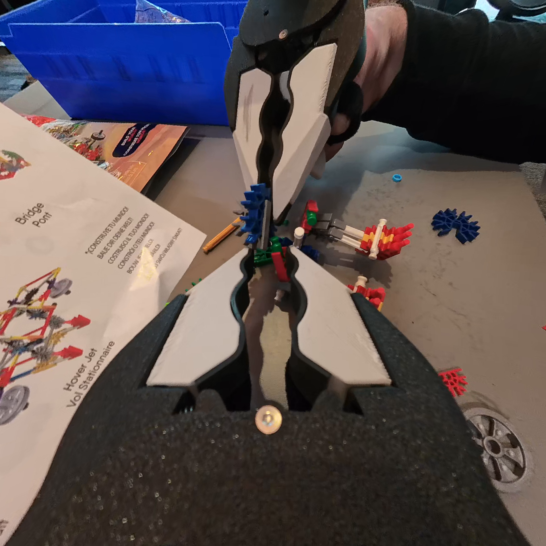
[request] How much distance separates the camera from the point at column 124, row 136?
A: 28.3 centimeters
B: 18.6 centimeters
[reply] A
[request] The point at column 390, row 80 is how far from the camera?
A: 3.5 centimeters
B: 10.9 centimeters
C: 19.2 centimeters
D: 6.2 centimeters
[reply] C
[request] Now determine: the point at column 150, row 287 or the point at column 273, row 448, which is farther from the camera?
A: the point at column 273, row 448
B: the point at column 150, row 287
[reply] B
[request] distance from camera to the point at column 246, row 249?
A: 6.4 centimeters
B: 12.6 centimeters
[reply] B
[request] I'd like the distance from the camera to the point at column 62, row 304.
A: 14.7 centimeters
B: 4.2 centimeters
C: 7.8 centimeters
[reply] C
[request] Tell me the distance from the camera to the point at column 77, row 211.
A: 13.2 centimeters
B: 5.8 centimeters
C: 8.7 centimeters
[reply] C
